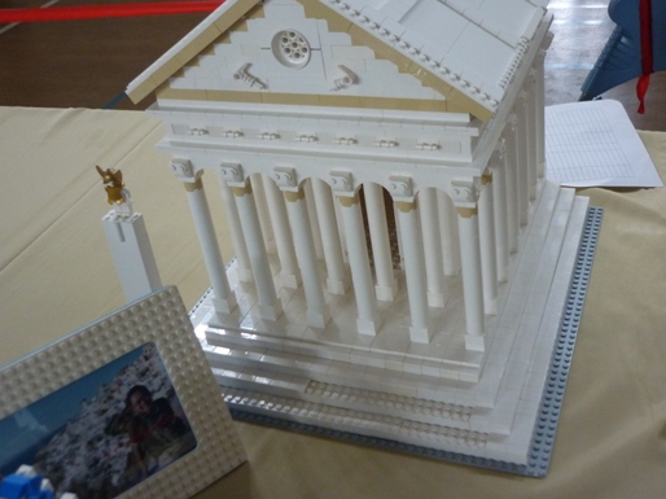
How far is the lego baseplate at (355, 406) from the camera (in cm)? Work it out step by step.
Edges: (192, 322), (581, 322)
True size ≈ 39.1 cm
Size in pixels = 581 - 192 = 389 px
Focal length ≈ 790 px
Distance = focal length × true size / size in pixels = 790 × 39.1 / 389 = 79.4 cm
